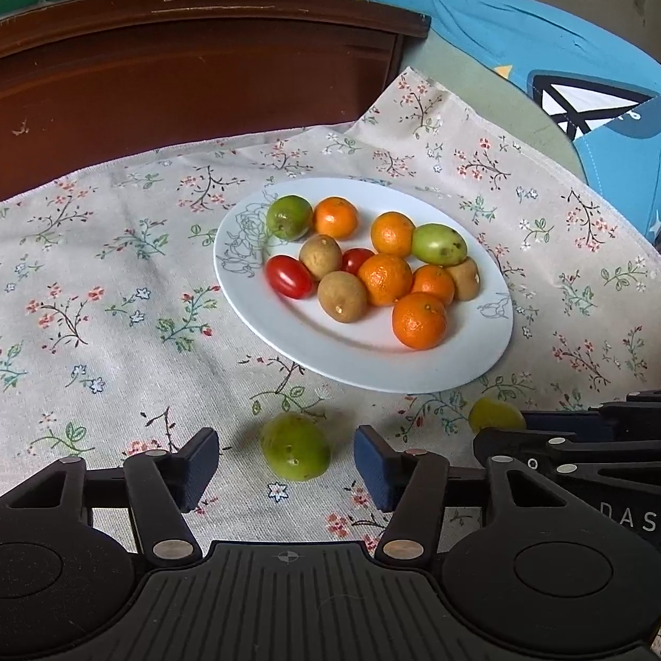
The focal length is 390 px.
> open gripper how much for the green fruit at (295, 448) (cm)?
2.6 centimeters
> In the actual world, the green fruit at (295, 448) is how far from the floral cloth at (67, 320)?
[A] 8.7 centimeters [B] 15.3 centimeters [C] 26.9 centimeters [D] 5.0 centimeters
[B] 15.3 centimeters
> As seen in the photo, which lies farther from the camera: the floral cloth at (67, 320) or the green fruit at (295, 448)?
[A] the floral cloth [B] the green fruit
[A] the floral cloth
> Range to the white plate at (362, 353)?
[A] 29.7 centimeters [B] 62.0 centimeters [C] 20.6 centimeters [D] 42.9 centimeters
[C] 20.6 centimeters
